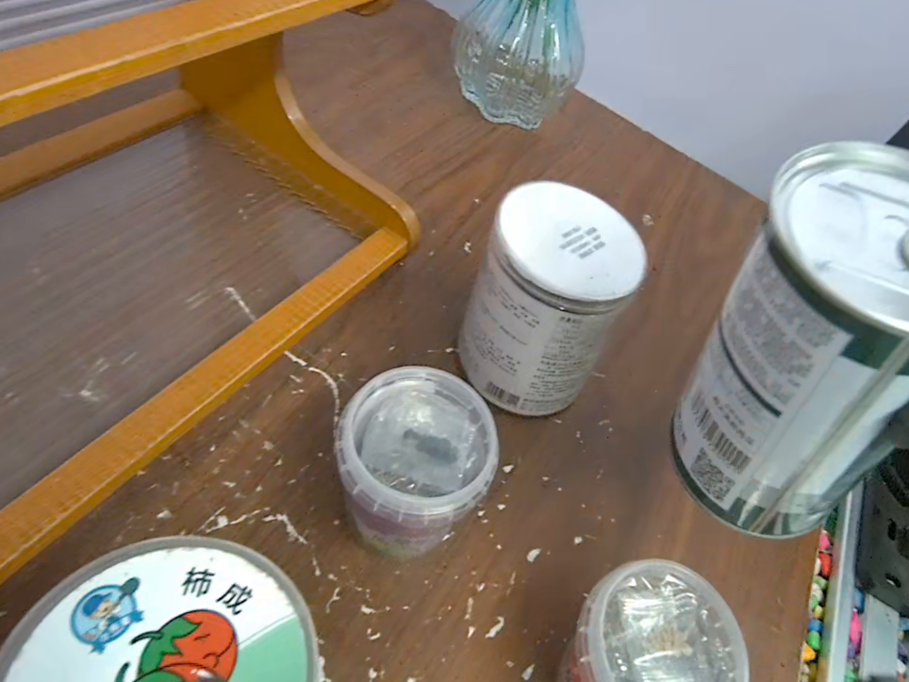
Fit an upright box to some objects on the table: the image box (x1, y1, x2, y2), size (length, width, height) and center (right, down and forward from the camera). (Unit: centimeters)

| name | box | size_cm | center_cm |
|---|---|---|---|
| small clear plastic cup | [336, 366, 499, 558] | [6.6, 6.6, 6.5] | [-2.1, 5.9, 29.7] |

